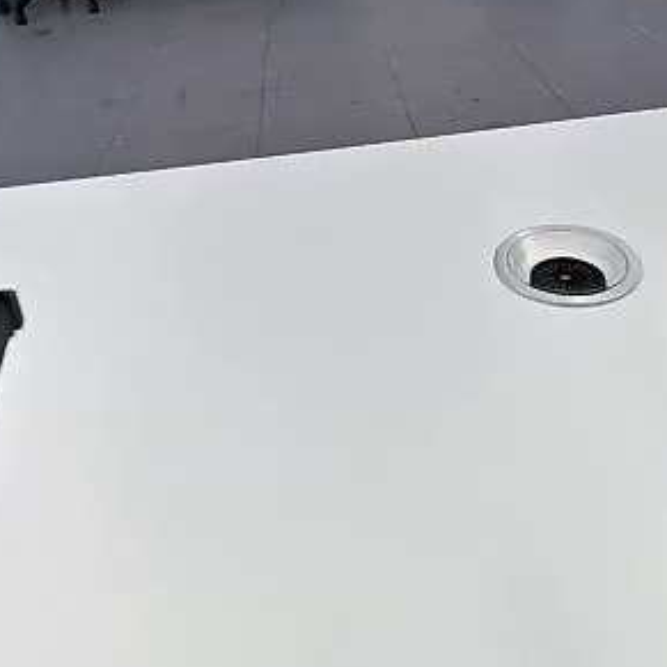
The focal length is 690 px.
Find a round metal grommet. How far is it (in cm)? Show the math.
Position in the image: (555, 264)
Edges: (496, 265), (640, 265)
Apparent size = 640 − 496 = 144 px
Physical size ≈ 6.7 cm
Depth = focal length × physical size / apparent size = 690 × 6.7 / 144 = 32.1 cm
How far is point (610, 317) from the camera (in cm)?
29.6
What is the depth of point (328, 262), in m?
0.356
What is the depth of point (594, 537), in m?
0.210
